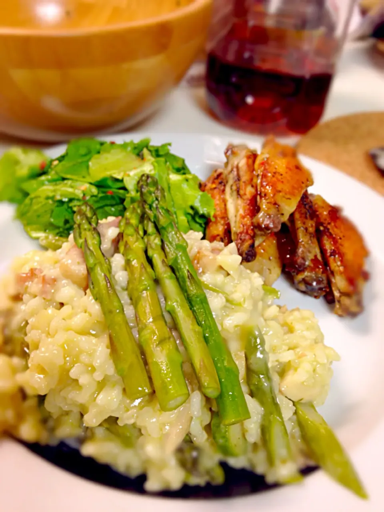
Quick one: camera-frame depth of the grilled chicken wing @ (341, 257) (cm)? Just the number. 32.2
